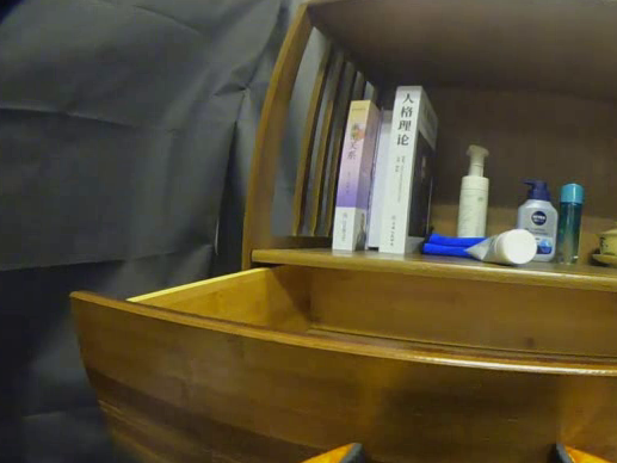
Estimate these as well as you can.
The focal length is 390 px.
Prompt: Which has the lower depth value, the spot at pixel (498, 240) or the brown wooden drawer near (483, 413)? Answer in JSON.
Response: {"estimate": "brown wooden drawer near (483, 413)"}

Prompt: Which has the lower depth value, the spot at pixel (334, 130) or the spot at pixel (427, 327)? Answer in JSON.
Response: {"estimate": "spot at pixel (427, 327)"}

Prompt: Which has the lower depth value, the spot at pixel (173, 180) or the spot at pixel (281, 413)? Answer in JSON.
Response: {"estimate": "spot at pixel (281, 413)"}

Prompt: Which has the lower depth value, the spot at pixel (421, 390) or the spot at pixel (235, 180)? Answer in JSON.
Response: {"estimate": "spot at pixel (421, 390)"}

